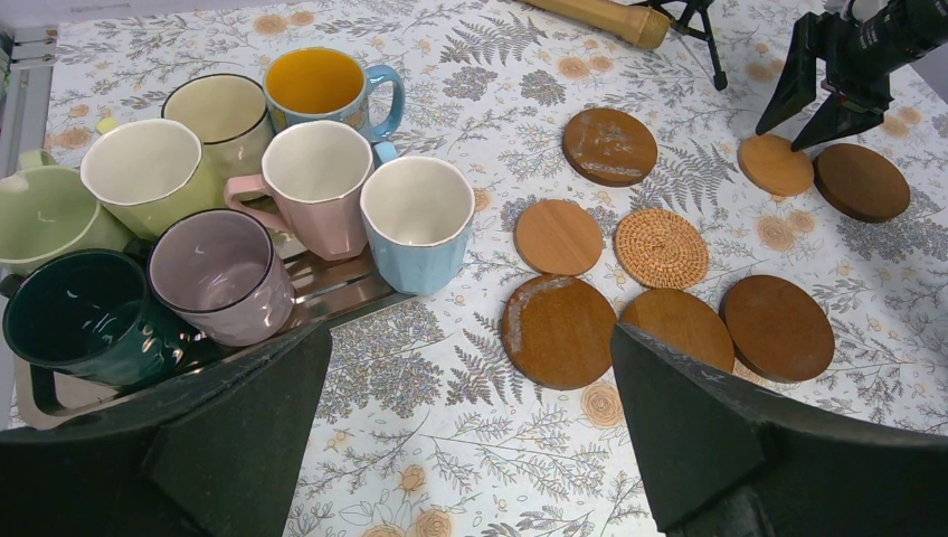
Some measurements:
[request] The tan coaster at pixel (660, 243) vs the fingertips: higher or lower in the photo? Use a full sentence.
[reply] The tan coaster at pixel (660, 243) is higher in the photo.
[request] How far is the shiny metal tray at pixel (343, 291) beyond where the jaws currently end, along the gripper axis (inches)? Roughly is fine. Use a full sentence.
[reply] Along where the gripper points, the separation between its tips and the shiny metal tray at pixel (343, 291) is 7 in.
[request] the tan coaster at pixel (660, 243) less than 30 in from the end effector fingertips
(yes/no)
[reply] Yes.
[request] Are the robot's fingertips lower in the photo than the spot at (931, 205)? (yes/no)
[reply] Yes.
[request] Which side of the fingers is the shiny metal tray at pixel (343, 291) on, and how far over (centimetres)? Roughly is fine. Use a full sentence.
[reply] In the left-right direction, the shiny metal tray at pixel (343, 291) is displaced from the claw by 12 cm left.
